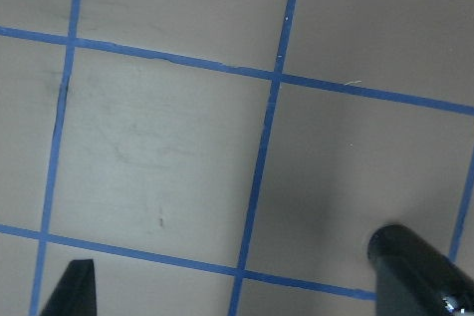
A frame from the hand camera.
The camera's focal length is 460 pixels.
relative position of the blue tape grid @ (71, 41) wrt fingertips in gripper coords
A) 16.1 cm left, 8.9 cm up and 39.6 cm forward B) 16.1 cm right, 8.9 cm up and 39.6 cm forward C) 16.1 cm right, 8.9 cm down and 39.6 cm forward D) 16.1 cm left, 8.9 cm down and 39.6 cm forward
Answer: A)
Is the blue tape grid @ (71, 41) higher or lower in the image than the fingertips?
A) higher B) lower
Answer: A)
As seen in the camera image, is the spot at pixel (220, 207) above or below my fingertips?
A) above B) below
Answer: A)
